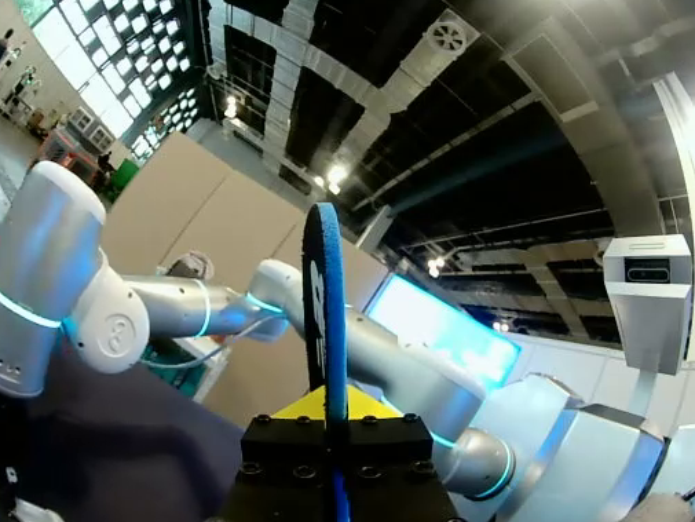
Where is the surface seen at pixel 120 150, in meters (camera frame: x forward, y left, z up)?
(4.777, 5.120, 2.600)

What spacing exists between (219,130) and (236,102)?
1324mm

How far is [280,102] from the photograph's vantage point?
6483mm

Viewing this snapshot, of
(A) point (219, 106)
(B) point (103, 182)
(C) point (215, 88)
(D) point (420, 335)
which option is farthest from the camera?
(A) point (219, 106)

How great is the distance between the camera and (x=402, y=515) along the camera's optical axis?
0.048 m

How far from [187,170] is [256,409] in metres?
2.035

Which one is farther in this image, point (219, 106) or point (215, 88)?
point (219, 106)

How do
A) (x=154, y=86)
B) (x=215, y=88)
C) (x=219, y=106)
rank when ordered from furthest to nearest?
(x=219, y=106) → (x=215, y=88) → (x=154, y=86)

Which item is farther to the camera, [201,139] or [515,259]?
[201,139]

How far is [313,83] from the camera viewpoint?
5624 mm

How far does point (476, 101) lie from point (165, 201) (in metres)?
4.854

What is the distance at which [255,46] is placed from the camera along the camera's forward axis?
531.4 cm

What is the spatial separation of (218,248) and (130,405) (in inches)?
65.49

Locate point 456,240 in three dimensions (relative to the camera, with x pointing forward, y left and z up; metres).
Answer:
(7.318, -2.869, 0.564)

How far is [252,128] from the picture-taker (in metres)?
8.059

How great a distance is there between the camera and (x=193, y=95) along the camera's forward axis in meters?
6.962

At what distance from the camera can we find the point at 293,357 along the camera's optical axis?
78.53 inches

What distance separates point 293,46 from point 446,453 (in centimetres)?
652.0

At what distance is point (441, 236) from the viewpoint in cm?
758.9

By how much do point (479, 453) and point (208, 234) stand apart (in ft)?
7.320

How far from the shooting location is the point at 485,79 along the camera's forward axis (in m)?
3.717

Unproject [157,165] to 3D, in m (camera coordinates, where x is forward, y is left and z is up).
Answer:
(2.103, 1.684, 0.874)

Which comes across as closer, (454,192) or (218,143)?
(454,192)
